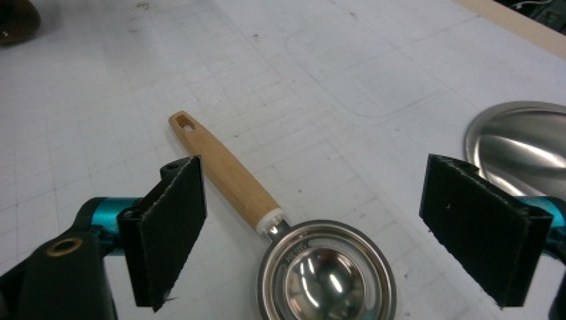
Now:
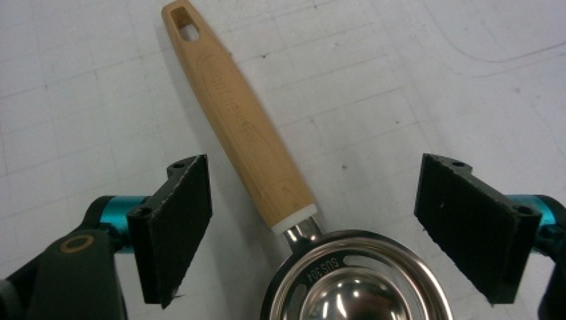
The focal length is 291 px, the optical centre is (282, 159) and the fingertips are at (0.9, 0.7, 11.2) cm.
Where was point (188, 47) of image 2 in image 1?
[189, 134]
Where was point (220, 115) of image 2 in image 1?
[213, 166]
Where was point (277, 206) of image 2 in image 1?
[257, 211]
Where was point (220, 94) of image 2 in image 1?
[212, 155]
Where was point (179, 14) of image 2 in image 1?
[180, 119]
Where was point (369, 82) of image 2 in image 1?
[305, 139]
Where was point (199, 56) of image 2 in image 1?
[196, 138]
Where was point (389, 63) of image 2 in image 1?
[316, 127]
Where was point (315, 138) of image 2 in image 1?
[277, 176]
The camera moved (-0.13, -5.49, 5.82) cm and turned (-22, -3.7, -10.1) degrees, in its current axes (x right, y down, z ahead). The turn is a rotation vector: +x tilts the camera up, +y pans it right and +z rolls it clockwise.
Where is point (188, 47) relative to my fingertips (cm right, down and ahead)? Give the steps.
Match in image 1: (189, 134)
Lens distortion: small
Without the rotation = (189, 134) rotated by (22, 3.7, 10.1) degrees = (216, -3)
Parallax in y = -3 - 47 = -50 px
Pixels from centre = -3 - 159 = -162 px
Depth = (focal length * move down - pixels from centre * move ahead) / parallax = (291 * (-5.49) - (-162) * 5.82) / (-50) = (-1597.59 - (-942.84)) / (-50) = -654.75 / (-50) = 13.1 cm
Right of the camera = (x - centre x) * depth / focal length = (188 - 282) * 13.1 / 291 = -4.2 cm
Down from the camera = (y - centre y) * depth / focal length = (47 - 159) * 13.1 / 291 = -5.0 cm
From the fingertips = (right, down, depth) - fingertips = (-4.2, -5.0, 13.1) - (0.9, 0.7, 11.2) = (-5.1, -5.7, 1.9) cm
Between the fingers? no
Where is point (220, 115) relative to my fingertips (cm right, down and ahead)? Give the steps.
Match in image 1: (213, 166)
Lens distortion: small
Without the rotation = (213, 166) rotated by (22, 3.7, 10.1) degrees = (238, 39)
Parallax in y = 39 - 115 = -76 px
Pixels from centre = 39 - 159 = -120 px
Depth = (focal length * move down - pixels from centre * move ahead) / parallax = (291 * (-5.49) - (-120) * 5.82) / (-76) = (-1597.59 - (-698.4)) / (-76) = -899.19 / (-76) = 11.8 cm
Right of the camera = (x - centre x) * depth / focal length = (220 - 282) * 11.8 / 291 = -2.5 cm
Down from the camera = (y - centre y) * depth / focal length = (115 - 159) * 11.8 / 291 = -1.8 cm
From the fingertips = (right, down, depth) - fingertips = (-2.5, -1.8, 11.8) - (0.9, 0.7, 11.2) = (-3.4, -2.5, 0.6) cm
Between the fingers? no
